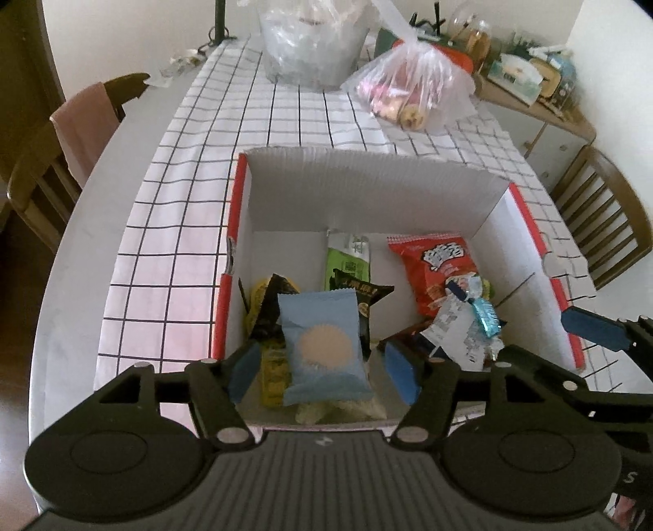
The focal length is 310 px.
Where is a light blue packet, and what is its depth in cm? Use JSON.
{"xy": [324, 347], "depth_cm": 20.5}
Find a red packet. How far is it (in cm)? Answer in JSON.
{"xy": [441, 266], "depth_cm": 29.4}
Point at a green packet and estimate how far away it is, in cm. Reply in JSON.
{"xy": [347, 257], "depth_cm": 29.9}
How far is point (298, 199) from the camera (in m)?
0.29
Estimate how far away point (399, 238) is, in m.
0.33
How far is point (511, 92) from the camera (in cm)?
66.2
